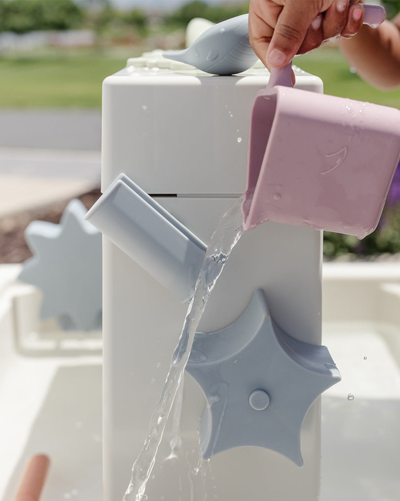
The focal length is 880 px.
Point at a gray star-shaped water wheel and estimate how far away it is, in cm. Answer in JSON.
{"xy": [258, 383], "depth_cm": 53.0}
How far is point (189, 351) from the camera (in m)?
0.53
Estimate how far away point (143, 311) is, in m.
0.55
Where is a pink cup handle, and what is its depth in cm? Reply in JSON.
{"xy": [285, 71], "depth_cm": 50.1}
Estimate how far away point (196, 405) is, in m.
0.56
